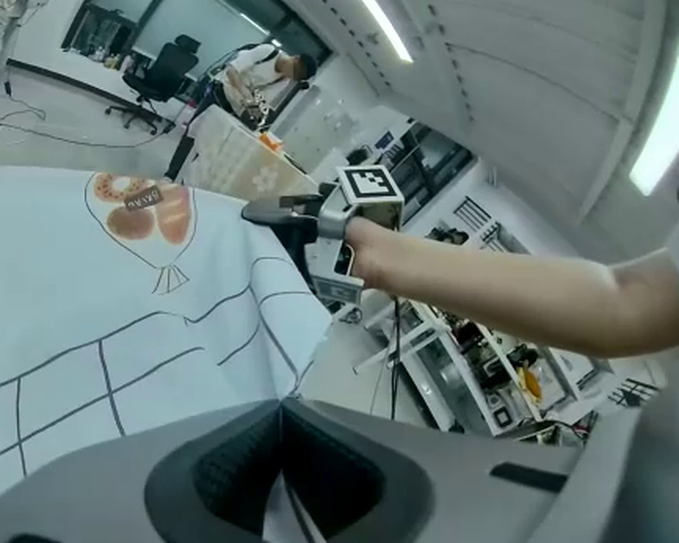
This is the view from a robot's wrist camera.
The Euclidean distance from the surface at (447, 418) to the surface at (337, 336) measures 1.6 m.
Depth-wise, of the surface at (447, 418) and the surface at (228, 178), the nearer is the surface at (228, 178).
In camera coordinates, the surface at (337, 336) has a depth of 2.0 m.
The surface at (468, 131) sits 3.1 m from the camera.
In camera coordinates, the surface at (93, 124) has a depth of 1.3 m.
